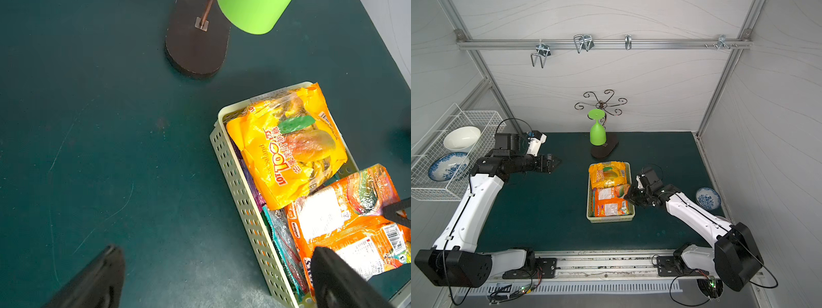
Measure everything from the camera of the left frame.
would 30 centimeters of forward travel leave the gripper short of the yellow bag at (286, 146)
No.

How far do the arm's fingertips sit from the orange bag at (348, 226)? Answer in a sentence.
The orange bag at (348, 226) sits 29.0 centimeters from the gripper's fingertips.

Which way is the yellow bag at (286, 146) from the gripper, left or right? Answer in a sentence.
The side of the gripper that the yellow bag at (286, 146) is on is the right.

